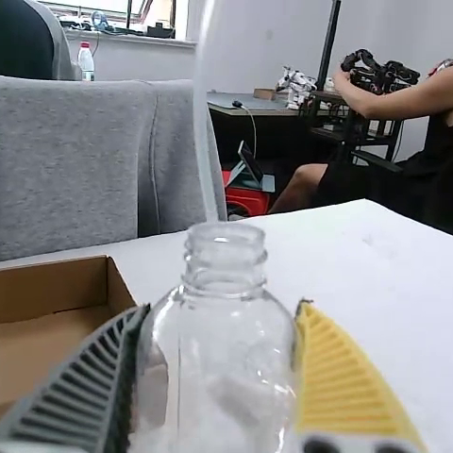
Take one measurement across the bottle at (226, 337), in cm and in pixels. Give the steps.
Physical span ≈ 3.8 cm
Endpoints: (139, 336), (296, 339)
Apparent span = √((296 − 139)² + (339 − 336)²) = 157 px
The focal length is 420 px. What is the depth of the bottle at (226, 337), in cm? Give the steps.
Depth = focal length × physical span / apparent span = 420 × 3.8 / 157 = 10.2 cm
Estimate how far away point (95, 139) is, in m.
0.480
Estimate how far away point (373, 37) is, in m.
2.442
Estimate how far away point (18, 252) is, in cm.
47.5
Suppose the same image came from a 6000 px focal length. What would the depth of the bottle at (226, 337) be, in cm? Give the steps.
Depth = focal length × physical span / apparent span = 6000 × 3.8 / 157 = 145.2 cm
